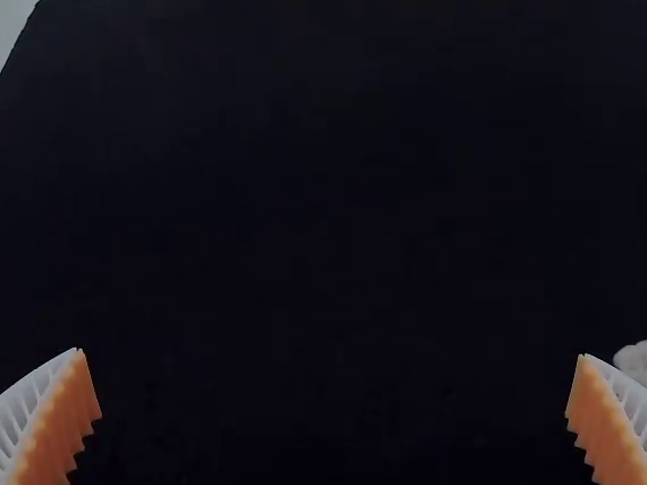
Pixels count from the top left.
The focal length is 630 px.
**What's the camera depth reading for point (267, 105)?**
0.410 metres.

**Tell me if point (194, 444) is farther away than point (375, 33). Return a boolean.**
False

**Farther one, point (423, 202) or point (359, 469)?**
Point (423, 202).

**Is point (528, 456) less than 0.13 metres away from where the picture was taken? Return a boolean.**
False

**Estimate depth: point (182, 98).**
0.417 metres.

